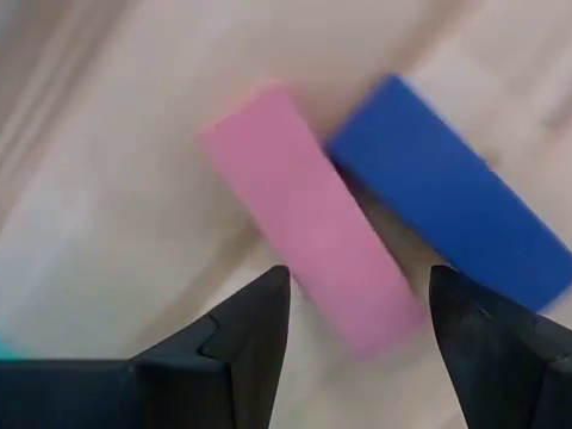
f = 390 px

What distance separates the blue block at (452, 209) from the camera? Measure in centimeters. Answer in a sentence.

The distance between the camera and the blue block at (452, 209) comes out to 9.2 centimetres.

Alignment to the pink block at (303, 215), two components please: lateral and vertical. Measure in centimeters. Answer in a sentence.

To point right at the pink block at (303, 215), I need to shift 1.6 centimetres to the left and 2.4 centimetres up.

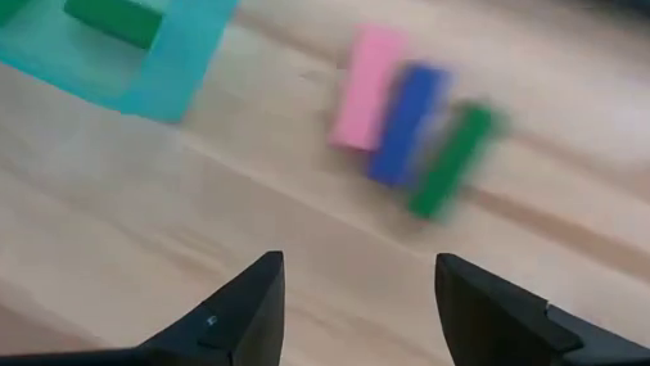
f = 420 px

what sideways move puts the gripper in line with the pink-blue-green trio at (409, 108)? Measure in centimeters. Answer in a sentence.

The side offset from the fingertips to the pink-blue-green trio at (409, 108) works out to 3.5 centimetres to the right.

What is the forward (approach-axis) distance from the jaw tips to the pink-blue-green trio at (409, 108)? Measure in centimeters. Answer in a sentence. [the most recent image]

For the fingertips to be even with the pink-blue-green trio at (409, 108), the arm must advance 15.5 centimetres.

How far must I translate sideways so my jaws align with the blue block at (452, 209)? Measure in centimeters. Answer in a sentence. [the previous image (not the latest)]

The left-right offset of the blue block at (452, 209) with respect to the end effector is 1.9 centimetres to the right.

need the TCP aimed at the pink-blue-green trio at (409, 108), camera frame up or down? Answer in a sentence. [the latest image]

In the camera picture, the jaws need to travel toward the pink-blue-green trio at (409, 108) by going up.

